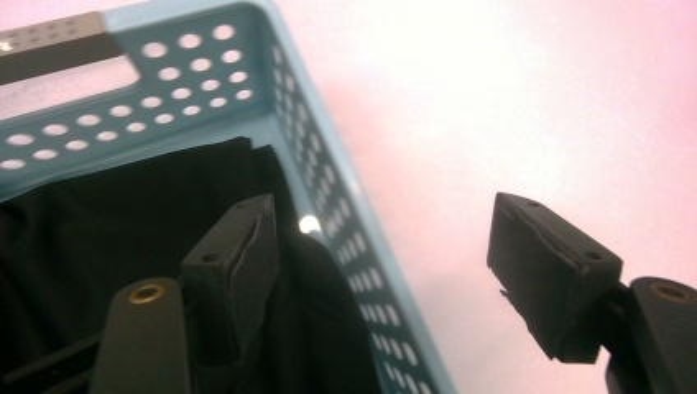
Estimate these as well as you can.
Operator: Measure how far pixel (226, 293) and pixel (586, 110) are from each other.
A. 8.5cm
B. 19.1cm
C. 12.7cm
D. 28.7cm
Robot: D.
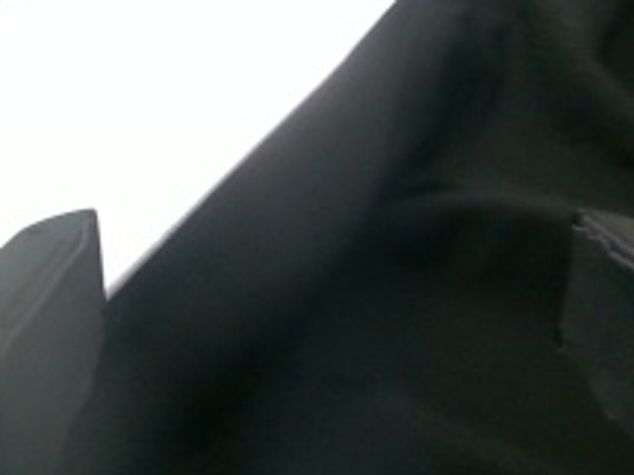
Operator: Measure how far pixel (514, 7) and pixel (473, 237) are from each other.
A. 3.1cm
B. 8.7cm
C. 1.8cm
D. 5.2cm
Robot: B.
